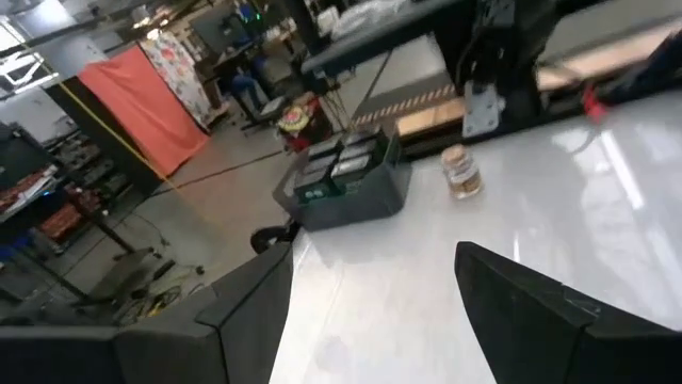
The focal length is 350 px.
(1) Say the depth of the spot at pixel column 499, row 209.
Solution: Around 0.40 m.
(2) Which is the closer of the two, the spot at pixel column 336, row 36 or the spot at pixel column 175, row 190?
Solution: The spot at pixel column 336, row 36.
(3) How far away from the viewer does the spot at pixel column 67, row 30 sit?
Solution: Around 4.40 m.
